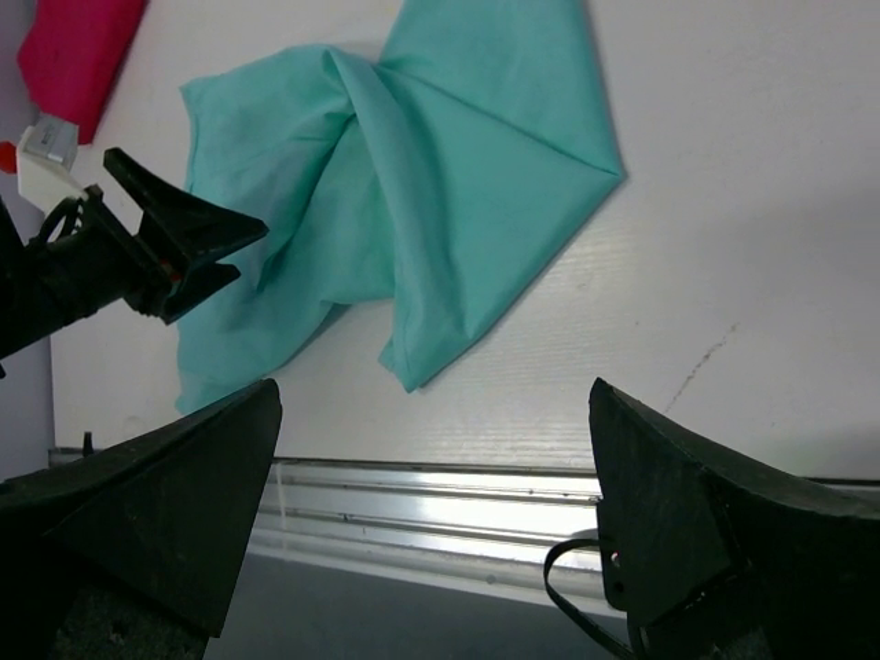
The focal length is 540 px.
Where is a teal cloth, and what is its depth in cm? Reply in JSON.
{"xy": [422, 178], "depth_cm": 41.3}
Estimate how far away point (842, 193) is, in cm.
27.8
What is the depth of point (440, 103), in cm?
40.9
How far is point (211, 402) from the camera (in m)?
0.568
